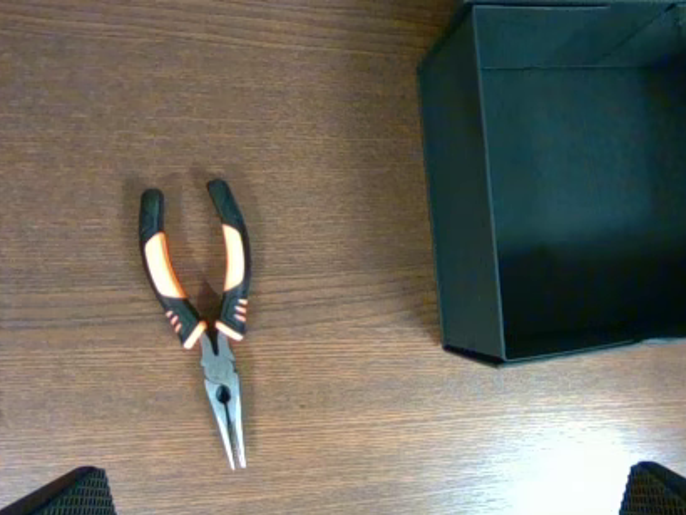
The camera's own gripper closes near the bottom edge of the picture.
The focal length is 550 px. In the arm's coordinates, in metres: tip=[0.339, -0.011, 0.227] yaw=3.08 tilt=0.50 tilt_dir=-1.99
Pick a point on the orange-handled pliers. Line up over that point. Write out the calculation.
Orange-handled pliers: at (189, 325)
Going straight down, the gripper lands at: (294, 359)
Offset right in the image ≈ -0.058 m
Offset up in the image ≈ 0.020 m
Image right, in the arm's axes = (cos(yaw), sin(yaw)) = (cos(3.08), sin(3.08)) = (-0.998, 0.062)
Image up, in the arm's axes = (-sin(yaw), cos(yaw)) = (-0.062, -0.998)
Move = offset right × image right + offset up × image up = -0.058 × (-0.998, 0.062) + 0.020 × (-0.062, -0.998) = (0.057, -0.024) m
Target = tip + move = (0.339, -0.011) + (0.057, -0.024) = (0.396, -0.035) m
Length of the move = √(0.057² + (-0.024)²) = 0.062 m
Lined up to begin with (within 0.02 m)? 0.062 ≥ 0.02, so no
